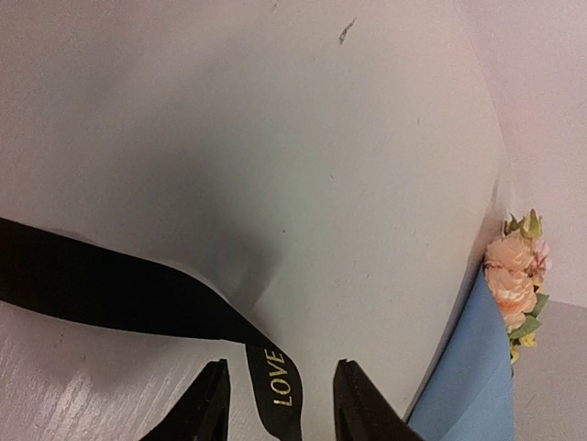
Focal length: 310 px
How far back from the lens is the black ribbon? Round it. roughly 8 centimeters
Is the gripper pointing at the black ribbon tightly enough, meaning within 5 centimeters? no
For alignment with the light blue paper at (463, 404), is a rightward move of the end effector required? yes
Left of the end effector or right of it, where's the bouquet? right
How much more must the gripper move forward for its fingers to be level with the bouquet? Round it. roughly 15 centimeters
